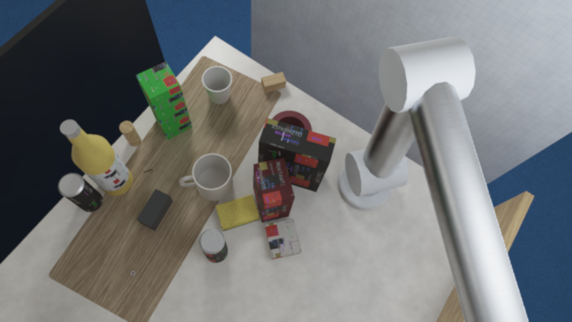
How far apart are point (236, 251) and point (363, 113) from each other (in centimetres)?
68.7

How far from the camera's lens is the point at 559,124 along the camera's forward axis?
1.006 metres

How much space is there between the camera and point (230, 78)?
1104 millimetres

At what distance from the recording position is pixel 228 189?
1.031m

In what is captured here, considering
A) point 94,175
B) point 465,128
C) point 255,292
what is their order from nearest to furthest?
point 465,128, point 94,175, point 255,292

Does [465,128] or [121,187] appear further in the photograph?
[121,187]

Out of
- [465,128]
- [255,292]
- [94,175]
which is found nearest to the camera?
[465,128]

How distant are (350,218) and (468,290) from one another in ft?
1.612

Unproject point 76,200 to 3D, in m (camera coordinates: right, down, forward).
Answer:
(-0.449, 0.084, 0.930)

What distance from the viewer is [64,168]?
1478mm

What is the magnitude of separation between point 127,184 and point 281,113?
41.2 cm

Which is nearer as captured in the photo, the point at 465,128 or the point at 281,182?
the point at 465,128

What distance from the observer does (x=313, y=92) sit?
154.4 centimetres

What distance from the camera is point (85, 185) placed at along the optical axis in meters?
0.923

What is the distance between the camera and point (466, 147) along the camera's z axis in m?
0.622

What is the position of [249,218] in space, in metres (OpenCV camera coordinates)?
(-0.087, 0.135, 1.022)

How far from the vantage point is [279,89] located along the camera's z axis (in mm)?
1185

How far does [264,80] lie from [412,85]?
0.579 metres

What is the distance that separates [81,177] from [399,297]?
758mm

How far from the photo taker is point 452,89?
65.1 cm

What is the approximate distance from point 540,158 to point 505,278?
5.828 feet

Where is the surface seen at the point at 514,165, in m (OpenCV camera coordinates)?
(0.639, 0.013, 1.212)

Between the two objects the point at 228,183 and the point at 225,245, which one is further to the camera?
the point at 228,183
